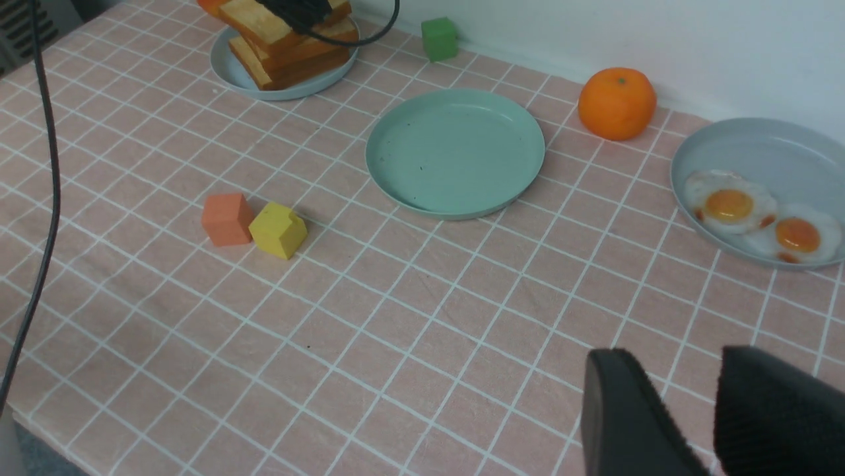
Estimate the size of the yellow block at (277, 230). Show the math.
Actual size ≈ 4.7 cm
Endpoints: (257, 215), (298, 247)
Size in pixels = √((298 - 257)² + (247 - 215)²) = 52 px
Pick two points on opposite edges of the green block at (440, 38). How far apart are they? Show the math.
Actual size ≈ 4.0 cm
Endpoints: (423, 42), (457, 36)
Size in pixels = √((457 - 423)² + (42 - 36)²) = 35 px
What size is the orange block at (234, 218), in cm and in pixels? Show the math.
Actual size ≈ 4.7 cm
Endpoints: (201, 222), (253, 217)
Size in pixels = √((253 - 201)² + (222 - 217)²) = 52 px
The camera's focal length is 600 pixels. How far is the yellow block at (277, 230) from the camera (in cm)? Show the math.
Distance = focal length × actual size / size in pixels = 600 × 4.7 / 52 = 54.2 cm
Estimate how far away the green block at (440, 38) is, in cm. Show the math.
Distance = focal length × actual size / size in pixels = 600 × 4.0 / 35 = 68.6 cm
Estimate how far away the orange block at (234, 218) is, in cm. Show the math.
Distance = focal length × actual size / size in pixels = 600 × 4.7 / 52 = 54.2 cm
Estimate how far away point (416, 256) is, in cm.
56.4
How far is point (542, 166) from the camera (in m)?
0.622
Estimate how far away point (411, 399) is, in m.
0.477
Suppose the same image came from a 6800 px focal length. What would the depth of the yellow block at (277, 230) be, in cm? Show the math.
Distance = focal length × actual size / size in pixels = 6800 × 4.7 / 52 = 614.6 cm
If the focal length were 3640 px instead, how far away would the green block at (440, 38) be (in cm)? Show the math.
Distance = focal length × actual size / size in pixels = 3640 × 4.0 / 35 = 416.0 cm
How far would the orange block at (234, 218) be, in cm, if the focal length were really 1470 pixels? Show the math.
Distance = focal length × actual size / size in pixels = 1470 × 4.7 / 52 = 132.9 cm
